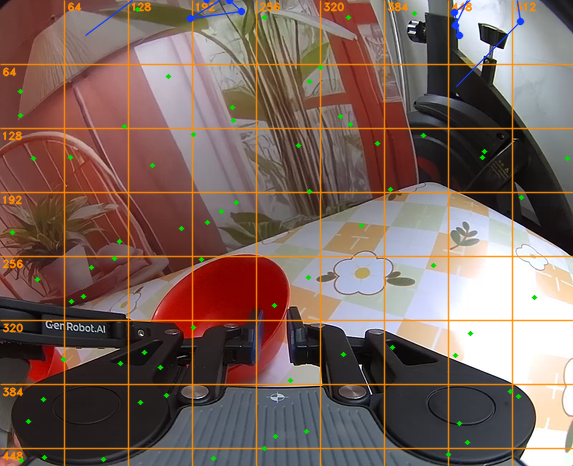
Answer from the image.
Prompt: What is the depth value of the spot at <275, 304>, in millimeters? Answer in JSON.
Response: {"estimate_mm": 179}

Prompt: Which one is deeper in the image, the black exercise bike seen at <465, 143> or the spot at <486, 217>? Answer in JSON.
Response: {"estimate": "black exercise bike seen at <465, 143>"}

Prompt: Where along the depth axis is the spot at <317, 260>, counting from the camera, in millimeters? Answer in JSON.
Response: {"estimate_mm": 274}

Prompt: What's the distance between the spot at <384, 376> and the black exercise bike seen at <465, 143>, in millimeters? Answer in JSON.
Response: {"estimate_mm": 525}

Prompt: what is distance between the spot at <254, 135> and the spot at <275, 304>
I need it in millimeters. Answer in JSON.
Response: {"estimate_mm": 308}

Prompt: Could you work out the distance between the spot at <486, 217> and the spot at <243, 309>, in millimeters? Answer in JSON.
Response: {"estimate_mm": 277}

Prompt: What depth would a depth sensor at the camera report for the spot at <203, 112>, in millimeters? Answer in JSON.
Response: {"estimate_mm": 359}

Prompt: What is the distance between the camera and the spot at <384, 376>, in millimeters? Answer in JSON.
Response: {"estimate_mm": 66}

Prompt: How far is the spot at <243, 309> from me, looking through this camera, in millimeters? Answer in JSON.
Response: {"estimate_mm": 208}

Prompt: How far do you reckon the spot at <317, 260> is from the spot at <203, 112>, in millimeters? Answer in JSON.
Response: {"estimate_mm": 281}

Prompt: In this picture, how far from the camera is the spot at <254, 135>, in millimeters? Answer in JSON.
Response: {"estimate_mm": 396}

